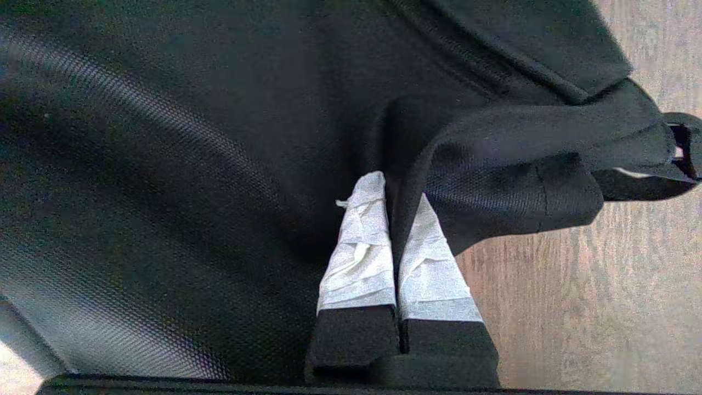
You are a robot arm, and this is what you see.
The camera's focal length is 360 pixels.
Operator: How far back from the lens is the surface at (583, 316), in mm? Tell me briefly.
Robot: 473 mm or so.
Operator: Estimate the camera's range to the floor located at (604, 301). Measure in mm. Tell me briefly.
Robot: Somewhere near 475 mm.
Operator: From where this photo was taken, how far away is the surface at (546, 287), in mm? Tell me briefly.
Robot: About 446 mm from the camera.
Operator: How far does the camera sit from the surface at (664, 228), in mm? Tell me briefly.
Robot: Close to 468 mm.
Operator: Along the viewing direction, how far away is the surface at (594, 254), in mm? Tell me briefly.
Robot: Around 452 mm.
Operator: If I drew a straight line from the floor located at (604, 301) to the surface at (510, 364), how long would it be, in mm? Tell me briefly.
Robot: Estimated: 152 mm.
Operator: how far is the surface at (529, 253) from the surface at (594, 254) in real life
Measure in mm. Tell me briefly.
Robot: Just about 98 mm.
